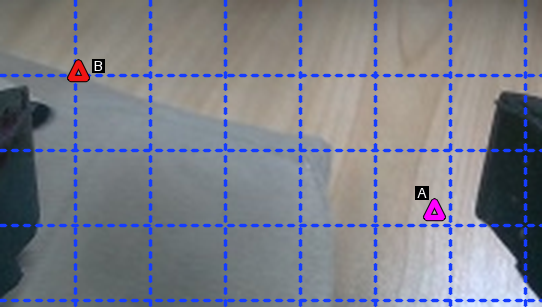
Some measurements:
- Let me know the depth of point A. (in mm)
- 158 mm or so.
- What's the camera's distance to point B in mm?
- Around 177 mm.
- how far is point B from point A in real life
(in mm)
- The distance is about 112 mm.
